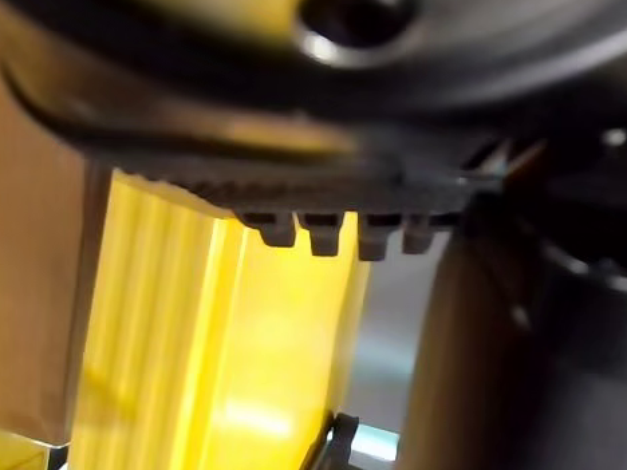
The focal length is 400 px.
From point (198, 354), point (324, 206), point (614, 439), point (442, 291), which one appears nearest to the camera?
point (614, 439)

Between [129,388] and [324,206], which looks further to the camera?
[129,388]

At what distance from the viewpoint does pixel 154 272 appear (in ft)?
0.463

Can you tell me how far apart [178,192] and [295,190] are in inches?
3.00

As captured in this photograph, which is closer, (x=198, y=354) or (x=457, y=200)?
(x=457, y=200)

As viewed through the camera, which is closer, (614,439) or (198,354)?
(614,439)

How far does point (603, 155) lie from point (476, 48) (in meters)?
0.022

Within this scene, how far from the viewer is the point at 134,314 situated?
143mm

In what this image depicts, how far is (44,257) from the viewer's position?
0.419 metres

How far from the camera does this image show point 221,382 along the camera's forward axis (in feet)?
0.493

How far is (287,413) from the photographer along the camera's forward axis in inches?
9.94

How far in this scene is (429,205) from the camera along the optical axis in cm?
7.0

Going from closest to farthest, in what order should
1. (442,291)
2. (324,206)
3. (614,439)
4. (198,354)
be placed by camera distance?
1. (614,439)
2. (442,291)
3. (324,206)
4. (198,354)

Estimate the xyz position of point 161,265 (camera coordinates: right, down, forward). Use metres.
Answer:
(-0.052, 0.011, 0.141)

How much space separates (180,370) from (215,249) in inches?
1.75

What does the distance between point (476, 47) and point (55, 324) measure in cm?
48.9

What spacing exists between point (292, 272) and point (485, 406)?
0.543 ft

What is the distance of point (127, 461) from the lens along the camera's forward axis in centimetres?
14.3

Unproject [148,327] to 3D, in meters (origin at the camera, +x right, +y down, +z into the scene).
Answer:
(-0.058, 0.033, 0.141)

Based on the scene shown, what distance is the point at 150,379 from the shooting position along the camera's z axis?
14.1cm

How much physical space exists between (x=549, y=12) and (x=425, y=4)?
0.013 meters

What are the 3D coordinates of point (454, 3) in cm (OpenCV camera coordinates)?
(1.5, -2.4, 4.4)

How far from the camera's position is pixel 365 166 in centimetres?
5.6
